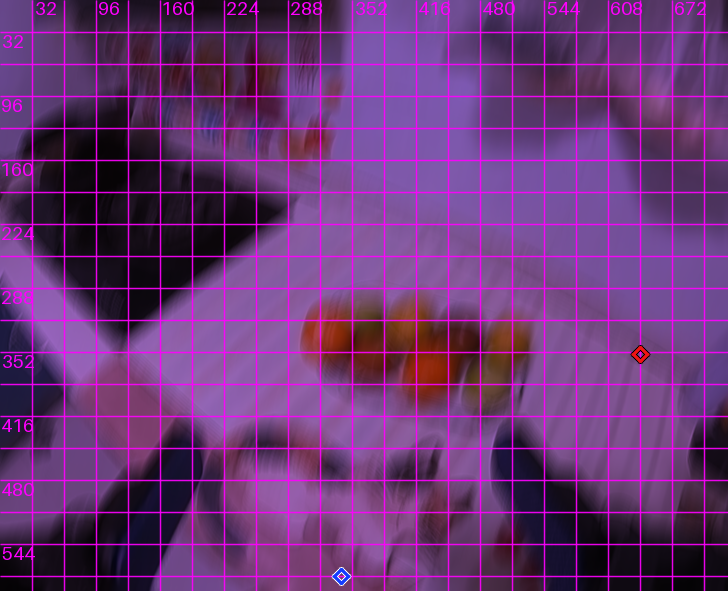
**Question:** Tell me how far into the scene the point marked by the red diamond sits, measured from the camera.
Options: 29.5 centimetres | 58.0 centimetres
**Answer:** 58.0 centimetres

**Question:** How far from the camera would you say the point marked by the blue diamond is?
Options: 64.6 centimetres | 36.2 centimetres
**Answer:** 36.2 centimetres

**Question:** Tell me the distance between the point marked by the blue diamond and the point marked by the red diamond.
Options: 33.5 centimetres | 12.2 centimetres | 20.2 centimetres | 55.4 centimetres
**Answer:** 55.4 centimetres

